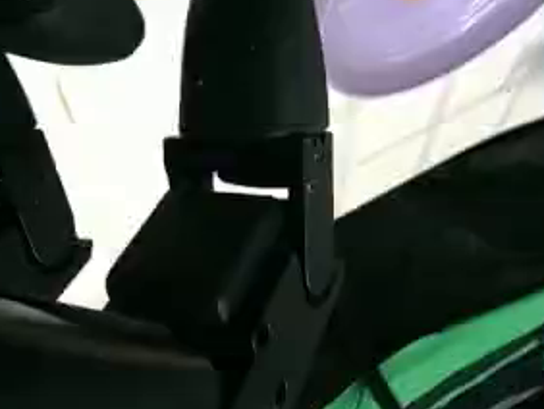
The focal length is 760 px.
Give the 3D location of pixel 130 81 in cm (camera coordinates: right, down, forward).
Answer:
(-6.7, -5.8, 35.1)

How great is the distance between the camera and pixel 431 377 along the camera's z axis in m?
0.971

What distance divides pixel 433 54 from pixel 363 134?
0.095 meters

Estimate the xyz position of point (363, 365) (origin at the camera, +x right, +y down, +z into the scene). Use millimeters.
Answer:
(104, 184, 875)

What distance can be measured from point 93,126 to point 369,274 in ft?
2.018

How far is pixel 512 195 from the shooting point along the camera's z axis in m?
0.988

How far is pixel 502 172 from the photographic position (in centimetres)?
100.5

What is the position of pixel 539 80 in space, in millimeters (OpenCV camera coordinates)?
(220, -103, 632)

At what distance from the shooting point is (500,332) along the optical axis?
0.987 meters

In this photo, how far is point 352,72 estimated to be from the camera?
1.377ft

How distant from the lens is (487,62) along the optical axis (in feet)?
1.806

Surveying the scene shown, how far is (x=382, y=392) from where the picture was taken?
0.869 meters

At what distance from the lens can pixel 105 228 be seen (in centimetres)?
45.0

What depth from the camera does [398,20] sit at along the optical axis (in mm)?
420

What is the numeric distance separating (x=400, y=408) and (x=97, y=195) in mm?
566
